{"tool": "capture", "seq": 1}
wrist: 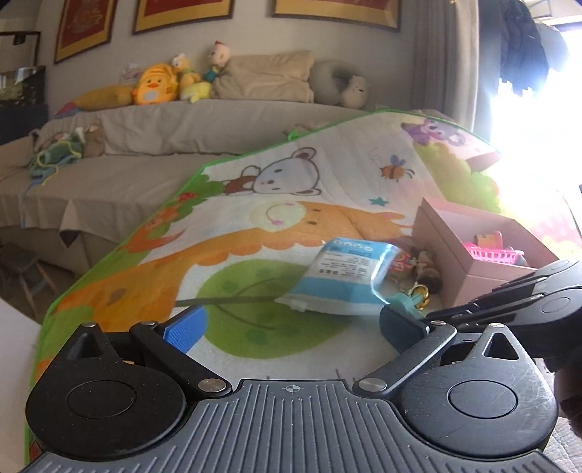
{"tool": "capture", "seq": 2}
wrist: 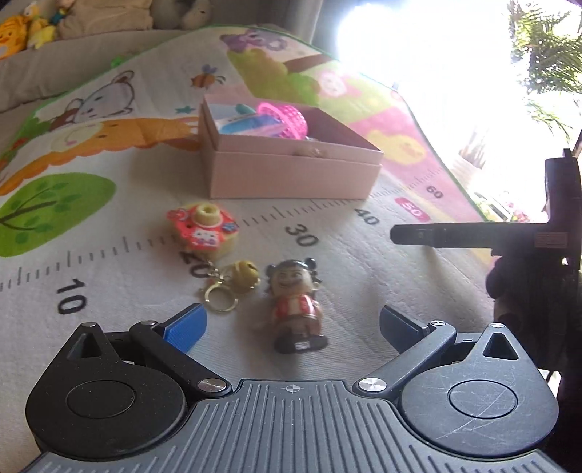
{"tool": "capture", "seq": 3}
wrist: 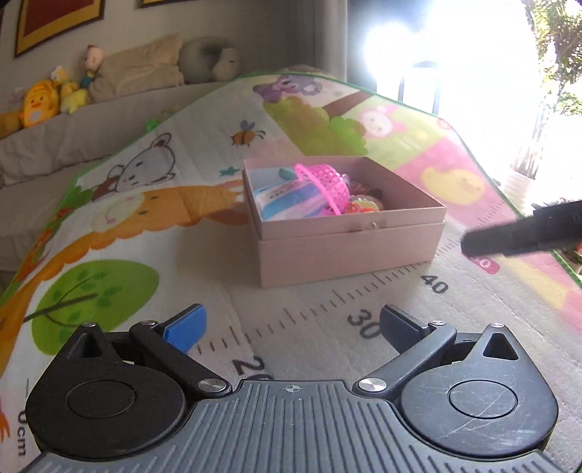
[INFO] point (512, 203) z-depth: 15 inches.
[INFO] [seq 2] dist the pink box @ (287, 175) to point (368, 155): 4 inches.
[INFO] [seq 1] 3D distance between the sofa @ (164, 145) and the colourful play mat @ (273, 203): 42 inches.
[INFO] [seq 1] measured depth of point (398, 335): 4 inches.
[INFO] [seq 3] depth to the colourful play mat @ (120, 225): 13 inches.
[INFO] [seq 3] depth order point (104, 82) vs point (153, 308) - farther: Point (104, 82).
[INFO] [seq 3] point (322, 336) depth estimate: 8 inches.
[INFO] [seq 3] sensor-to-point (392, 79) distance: 115 inches.
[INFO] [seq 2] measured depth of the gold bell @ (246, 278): 7 inches.
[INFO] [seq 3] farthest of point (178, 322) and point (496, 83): Point (496, 83).
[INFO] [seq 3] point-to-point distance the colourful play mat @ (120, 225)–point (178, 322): 12 inches.
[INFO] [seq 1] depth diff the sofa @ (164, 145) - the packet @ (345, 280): 40 inches.
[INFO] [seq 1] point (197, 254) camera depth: 13 inches.
